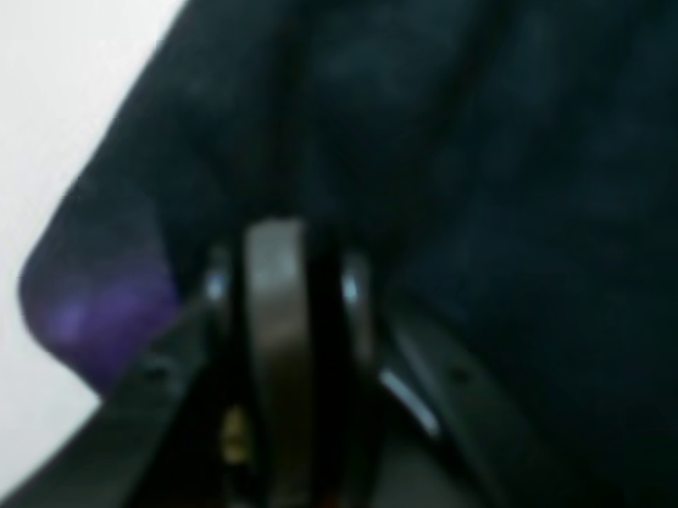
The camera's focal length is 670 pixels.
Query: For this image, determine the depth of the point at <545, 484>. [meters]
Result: It's roughly 0.065m from the lens.
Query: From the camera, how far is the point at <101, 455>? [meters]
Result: Estimated at 0.067m.
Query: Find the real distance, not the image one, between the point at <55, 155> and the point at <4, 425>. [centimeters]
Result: Best guess: 8.4cm.
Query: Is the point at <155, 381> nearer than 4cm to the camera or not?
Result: no
